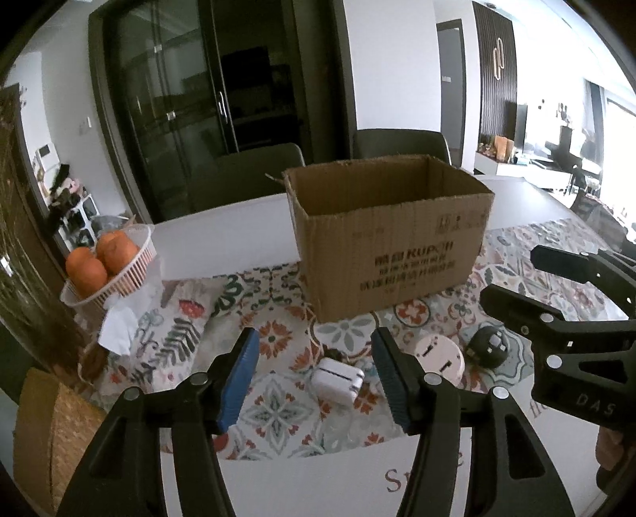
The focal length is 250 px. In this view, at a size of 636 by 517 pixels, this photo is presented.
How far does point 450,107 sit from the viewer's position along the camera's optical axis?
2528mm

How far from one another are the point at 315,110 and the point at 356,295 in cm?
149.8

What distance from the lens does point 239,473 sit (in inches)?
6.72

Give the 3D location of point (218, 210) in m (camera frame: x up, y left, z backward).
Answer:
(0.160, 0.257, -0.600)

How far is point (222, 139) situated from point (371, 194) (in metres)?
1.318

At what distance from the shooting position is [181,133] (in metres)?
1.177

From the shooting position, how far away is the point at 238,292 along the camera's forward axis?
0.362 meters

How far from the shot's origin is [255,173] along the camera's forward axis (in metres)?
0.639

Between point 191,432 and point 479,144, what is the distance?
10.234 feet

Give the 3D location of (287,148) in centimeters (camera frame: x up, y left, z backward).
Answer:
(34.4, 7.8, -62.7)

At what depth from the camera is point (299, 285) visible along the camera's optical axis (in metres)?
0.357

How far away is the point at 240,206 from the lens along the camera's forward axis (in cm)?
59.7

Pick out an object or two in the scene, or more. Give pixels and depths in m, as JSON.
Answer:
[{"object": "white charger", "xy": [337, 379], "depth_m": 0.201}]

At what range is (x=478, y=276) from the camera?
0.326 metres

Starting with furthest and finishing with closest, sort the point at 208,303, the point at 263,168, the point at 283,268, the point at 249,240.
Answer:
the point at 263,168 → the point at 249,240 → the point at 283,268 → the point at 208,303

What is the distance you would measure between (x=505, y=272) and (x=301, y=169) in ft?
1.209

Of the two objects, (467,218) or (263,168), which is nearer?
(467,218)

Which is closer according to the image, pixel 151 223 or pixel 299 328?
pixel 299 328
